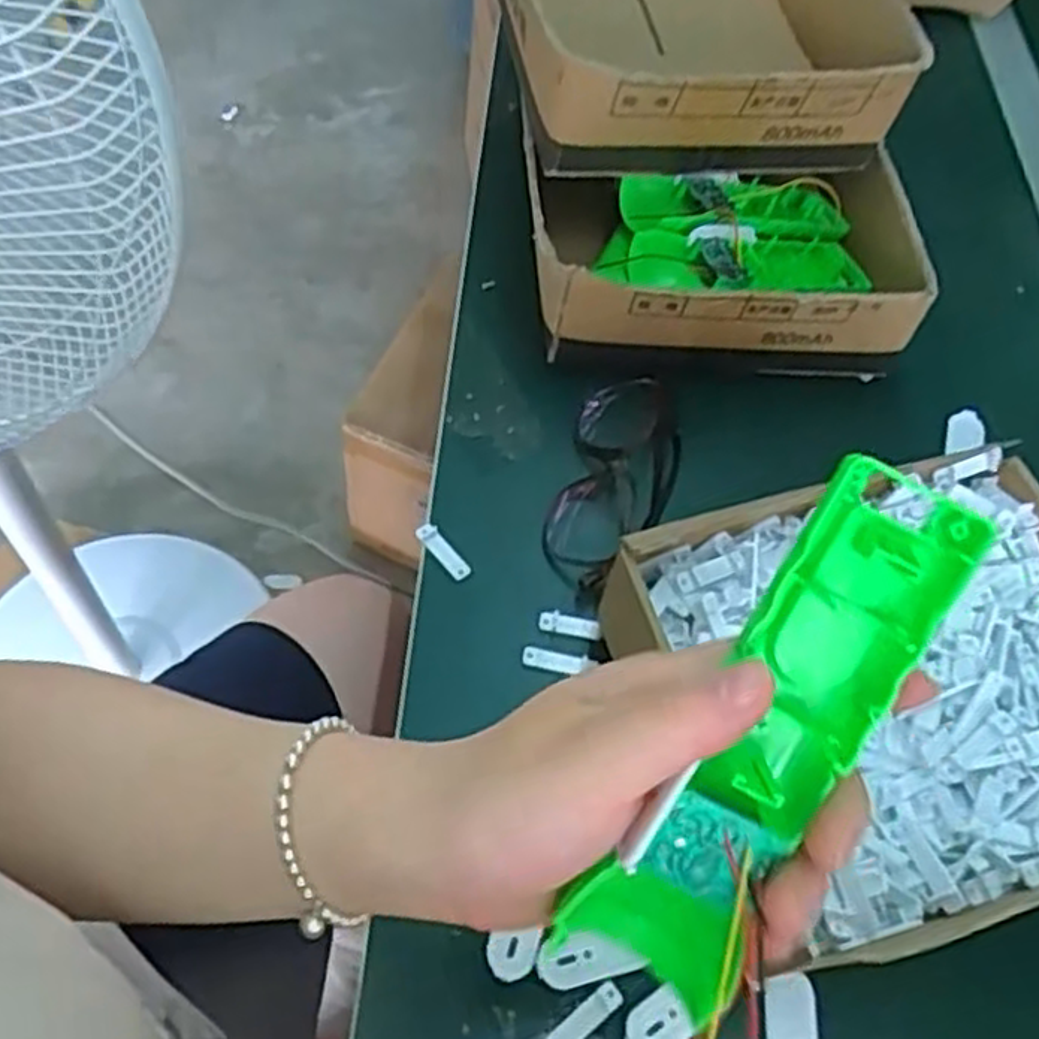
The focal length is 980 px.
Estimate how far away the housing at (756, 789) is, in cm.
26.5
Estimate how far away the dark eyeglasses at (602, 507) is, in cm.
52.5
